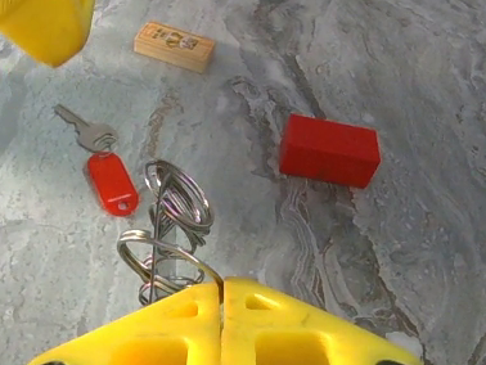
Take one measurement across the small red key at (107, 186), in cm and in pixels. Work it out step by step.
Real size ≈ 2.1 cm
Endpoints: (97, 192), (128, 176)
Apparent size = √((128 − 97)² + (192 − 176)²) = 35 px
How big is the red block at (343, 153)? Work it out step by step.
Real size ≈ 6.3 cm
Endpoints: (281, 142), (380, 161)
Apparent size = √((380 − 281)² + (161 − 142)²) = 101 px
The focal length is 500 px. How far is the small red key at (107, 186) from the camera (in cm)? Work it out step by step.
Depth = focal length × real size / apparent size = 500 × 2.1 / 35 = 30.0 cm
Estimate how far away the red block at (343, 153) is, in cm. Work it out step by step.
Depth = focal length × real size / apparent size = 500 × 6.3 / 101 = 31.2 cm
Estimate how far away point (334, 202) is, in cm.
32.7
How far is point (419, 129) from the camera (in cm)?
39.3
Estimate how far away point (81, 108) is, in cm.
35.4
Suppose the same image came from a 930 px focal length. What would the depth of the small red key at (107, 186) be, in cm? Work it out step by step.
Depth = focal length × real size / apparent size = 930 × 2.1 / 35 = 55.8 cm
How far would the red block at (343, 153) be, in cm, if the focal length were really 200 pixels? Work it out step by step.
Depth = focal length × real size / apparent size = 200 × 6.3 / 101 = 12.5 cm
